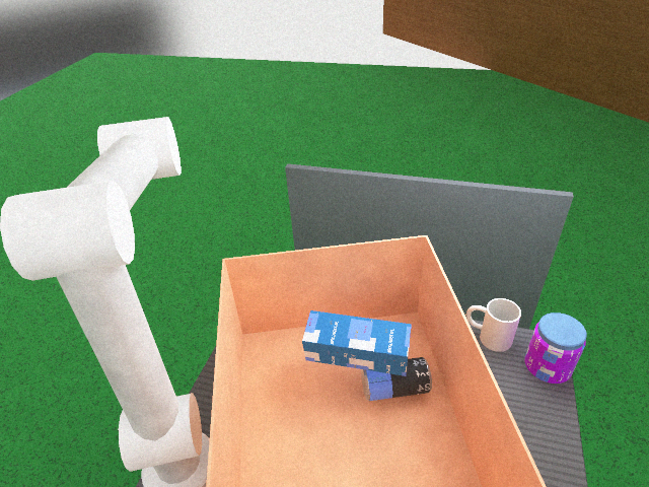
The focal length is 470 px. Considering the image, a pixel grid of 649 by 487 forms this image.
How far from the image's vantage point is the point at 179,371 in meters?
2.103

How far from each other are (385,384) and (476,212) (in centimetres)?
58.7

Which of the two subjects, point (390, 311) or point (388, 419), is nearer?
point (388, 419)

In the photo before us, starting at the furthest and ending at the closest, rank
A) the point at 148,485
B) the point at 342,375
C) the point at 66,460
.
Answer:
the point at 66,460 > the point at 342,375 > the point at 148,485

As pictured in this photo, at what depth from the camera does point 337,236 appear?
1429mm

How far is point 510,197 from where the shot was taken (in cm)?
119.0

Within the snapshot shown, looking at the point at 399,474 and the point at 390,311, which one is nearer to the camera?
the point at 399,474

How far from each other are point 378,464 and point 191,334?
64.53 inches

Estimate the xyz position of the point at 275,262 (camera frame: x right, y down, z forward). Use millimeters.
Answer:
(-96, 37, 922)

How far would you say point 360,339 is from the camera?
83.9 cm

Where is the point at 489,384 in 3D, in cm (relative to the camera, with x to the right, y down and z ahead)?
(23.8, 20.3, 68.4)

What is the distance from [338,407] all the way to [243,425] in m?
0.177

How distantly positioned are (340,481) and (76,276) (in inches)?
21.21

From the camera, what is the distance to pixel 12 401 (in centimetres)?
202.8

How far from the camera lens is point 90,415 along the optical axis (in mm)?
1956

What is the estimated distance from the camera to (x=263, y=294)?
972 millimetres

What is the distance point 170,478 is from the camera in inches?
29.58
